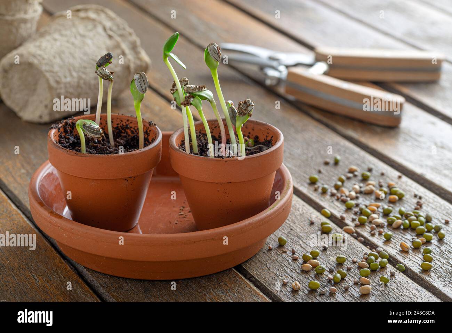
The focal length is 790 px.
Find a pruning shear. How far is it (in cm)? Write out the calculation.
Position in the image: (339, 72)
Edges: (229, 61), (437, 79)
Apparent span = √((437 − 229)² + (79 − 61)²) = 209 px
Actual span ≈ 17.4 cm
Distance = focal length × actual span / apparent span = 790 × 17.4 / 209 = 65.8 cm
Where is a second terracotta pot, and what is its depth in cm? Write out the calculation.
Position in the image: (106, 177)
Edges: (67, 204), (161, 140)
Apparent span = √((161 − 67)² + (204 − 140)²) = 114 px
Actual span ≈ 5.9 cm
Distance = focal length × actual span / apparent span = 790 × 5.9 / 114 = 40.9 cm
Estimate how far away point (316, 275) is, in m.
0.414
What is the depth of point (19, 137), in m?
0.560
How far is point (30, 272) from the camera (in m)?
0.411
